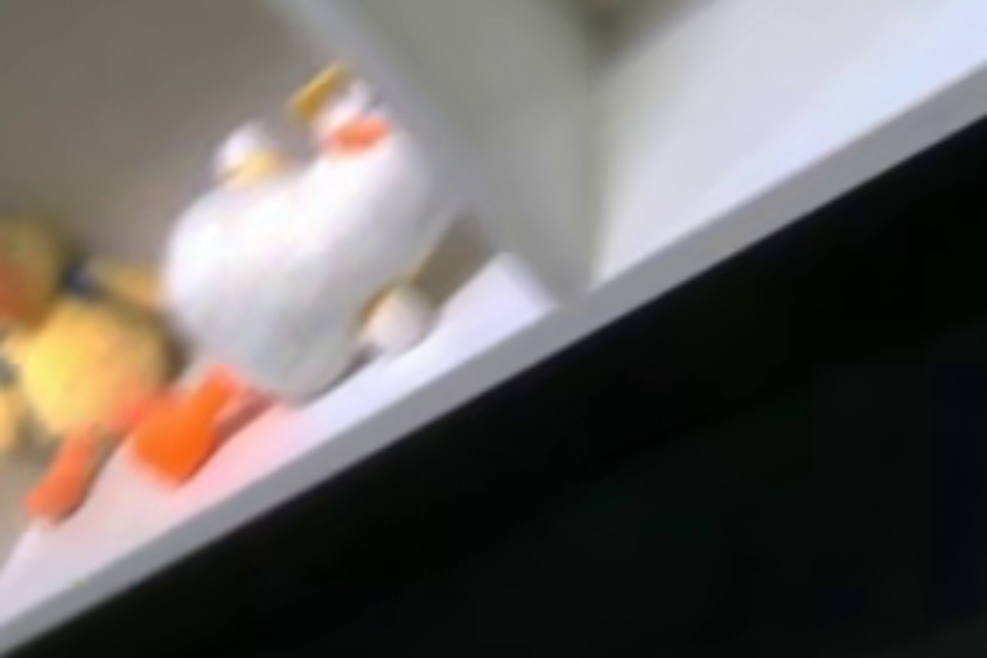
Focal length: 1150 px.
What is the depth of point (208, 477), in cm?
40.8
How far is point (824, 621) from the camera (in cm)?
29.3
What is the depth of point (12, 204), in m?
0.529
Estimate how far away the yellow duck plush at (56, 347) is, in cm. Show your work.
Physical size ≈ 11.5 cm
Edges: (16, 222), (96, 472)
Size in pixels = √((96 − 16)² + (472 − 222)²) = 262 px
Distance from the camera = focal length × physical size ÷ size in pixels = 1150 × 11.5 ÷ 262 = 50.5 cm
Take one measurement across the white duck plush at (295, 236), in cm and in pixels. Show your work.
Physical size ≈ 8.8 cm
Edges: (230, 140), (374, 351)
Size in pixels = √((374 − 230)² + (351 − 140)²) = 255 px
